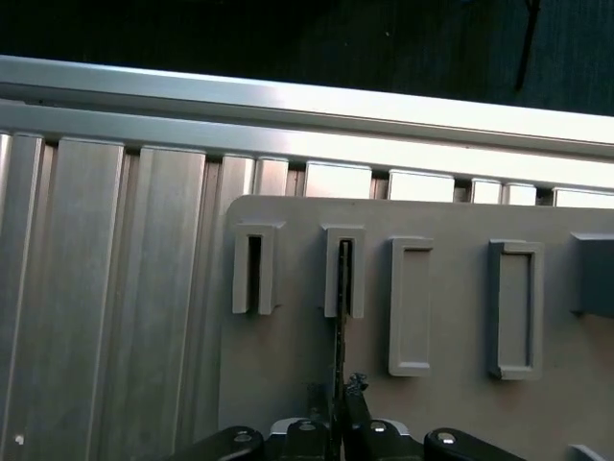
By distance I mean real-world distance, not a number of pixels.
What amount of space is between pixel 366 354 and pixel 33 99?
19.9 cm

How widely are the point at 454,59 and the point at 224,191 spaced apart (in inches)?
39.63

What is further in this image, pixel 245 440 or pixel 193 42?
pixel 193 42

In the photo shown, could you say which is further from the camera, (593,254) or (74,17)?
(74,17)

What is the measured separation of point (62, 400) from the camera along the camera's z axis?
0.17 m

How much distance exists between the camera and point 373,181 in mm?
182

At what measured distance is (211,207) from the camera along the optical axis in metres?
0.18

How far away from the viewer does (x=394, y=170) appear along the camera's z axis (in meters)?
0.18

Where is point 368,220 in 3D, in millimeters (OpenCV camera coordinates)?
(28, -7, 171)

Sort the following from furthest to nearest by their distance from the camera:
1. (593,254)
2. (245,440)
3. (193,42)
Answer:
(193,42) > (593,254) > (245,440)

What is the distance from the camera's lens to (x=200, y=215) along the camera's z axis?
178mm

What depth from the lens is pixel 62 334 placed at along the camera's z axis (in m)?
0.18

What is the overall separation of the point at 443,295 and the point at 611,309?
0.06m

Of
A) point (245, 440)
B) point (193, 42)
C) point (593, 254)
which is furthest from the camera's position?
point (193, 42)

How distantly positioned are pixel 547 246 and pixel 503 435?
0.09m

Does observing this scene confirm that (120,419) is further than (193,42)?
No

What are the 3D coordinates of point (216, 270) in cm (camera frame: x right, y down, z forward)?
(-4.1, 1.6, 17.7)

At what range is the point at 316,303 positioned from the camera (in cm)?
17.1

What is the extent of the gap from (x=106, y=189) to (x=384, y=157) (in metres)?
0.13

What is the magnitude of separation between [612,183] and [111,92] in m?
0.24

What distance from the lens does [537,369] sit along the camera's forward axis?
0.16m

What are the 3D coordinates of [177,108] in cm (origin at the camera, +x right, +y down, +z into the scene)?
(-6.1, -6.1, 18.0)

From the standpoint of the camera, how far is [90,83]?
6.99 inches
